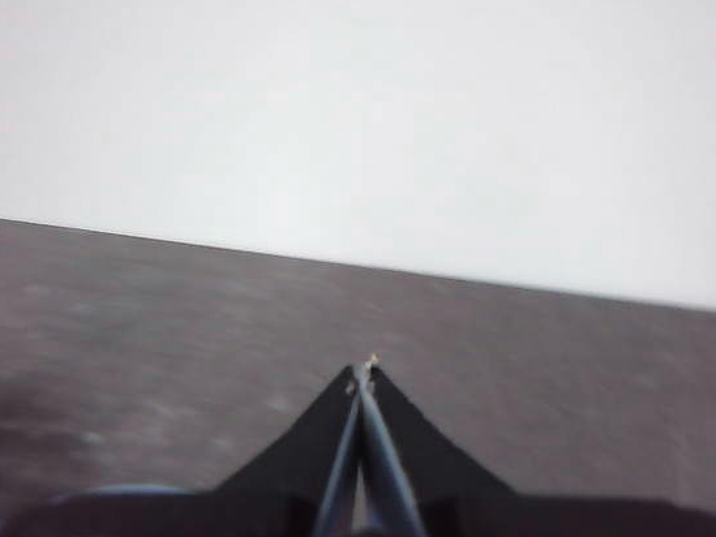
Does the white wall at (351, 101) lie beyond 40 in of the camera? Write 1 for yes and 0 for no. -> 0
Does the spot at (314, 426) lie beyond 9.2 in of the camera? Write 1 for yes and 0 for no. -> 0
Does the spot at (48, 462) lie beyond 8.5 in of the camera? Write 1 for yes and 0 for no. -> 1
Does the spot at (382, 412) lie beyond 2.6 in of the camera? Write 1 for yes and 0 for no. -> 1
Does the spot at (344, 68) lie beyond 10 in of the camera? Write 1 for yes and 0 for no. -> 1
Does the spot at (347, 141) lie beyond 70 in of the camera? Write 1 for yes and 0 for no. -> 0
